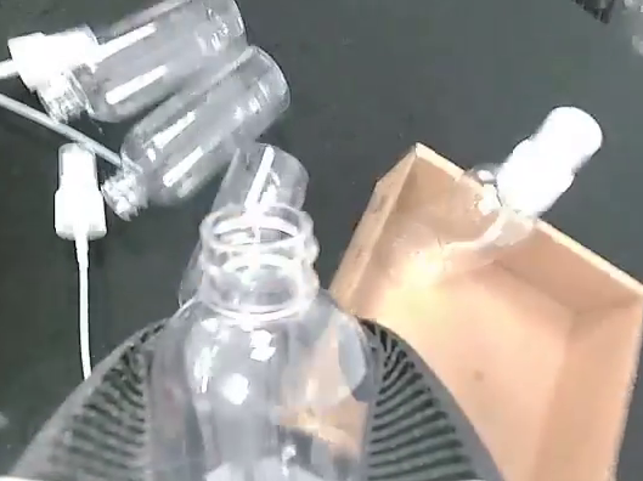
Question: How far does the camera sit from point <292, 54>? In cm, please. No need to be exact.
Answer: 33 cm

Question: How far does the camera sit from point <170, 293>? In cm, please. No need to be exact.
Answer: 28 cm

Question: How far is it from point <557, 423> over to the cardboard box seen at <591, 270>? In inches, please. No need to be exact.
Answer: 3 in

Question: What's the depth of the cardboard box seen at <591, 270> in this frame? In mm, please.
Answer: 312 mm

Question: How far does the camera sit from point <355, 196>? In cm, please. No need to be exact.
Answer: 32 cm

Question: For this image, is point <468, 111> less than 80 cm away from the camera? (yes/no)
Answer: yes

